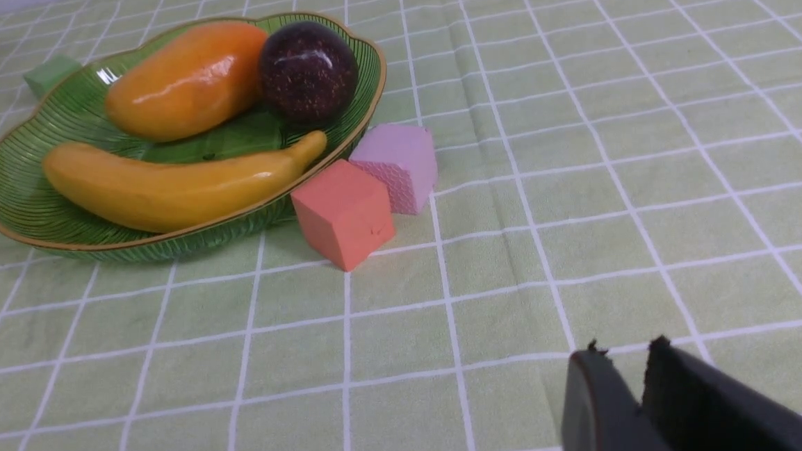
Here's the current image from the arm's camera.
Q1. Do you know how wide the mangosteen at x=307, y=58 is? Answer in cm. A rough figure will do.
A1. 6 cm

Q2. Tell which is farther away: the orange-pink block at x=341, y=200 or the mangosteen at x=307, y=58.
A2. the mangosteen

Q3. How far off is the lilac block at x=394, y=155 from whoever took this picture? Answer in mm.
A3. 322 mm

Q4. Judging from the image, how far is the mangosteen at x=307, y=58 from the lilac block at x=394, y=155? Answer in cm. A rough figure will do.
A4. 9 cm

